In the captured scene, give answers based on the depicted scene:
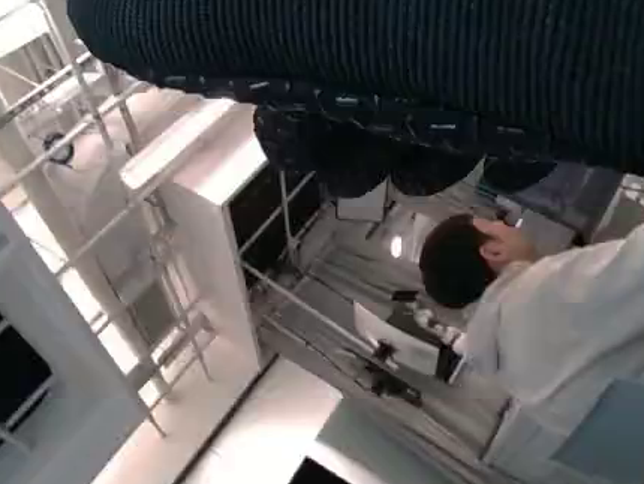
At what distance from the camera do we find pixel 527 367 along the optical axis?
1.101 metres

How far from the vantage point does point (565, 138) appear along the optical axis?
68 mm

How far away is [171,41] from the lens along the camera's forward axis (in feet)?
0.287

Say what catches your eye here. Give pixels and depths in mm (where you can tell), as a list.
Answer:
- white coat [580,330]
- glove [503,32]: 66 mm

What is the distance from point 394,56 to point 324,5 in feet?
0.036

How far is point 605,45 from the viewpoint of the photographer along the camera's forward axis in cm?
6.2

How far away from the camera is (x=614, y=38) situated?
61 mm

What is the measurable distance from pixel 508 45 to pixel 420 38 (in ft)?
0.034

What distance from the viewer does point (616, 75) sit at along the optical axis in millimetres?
62

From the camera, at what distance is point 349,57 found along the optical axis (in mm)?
76

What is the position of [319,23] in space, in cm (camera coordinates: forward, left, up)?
(7.6, 0.0, 2.7)

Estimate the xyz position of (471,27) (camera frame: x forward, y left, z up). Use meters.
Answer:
(0.068, -0.017, 0.024)

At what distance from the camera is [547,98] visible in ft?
0.219
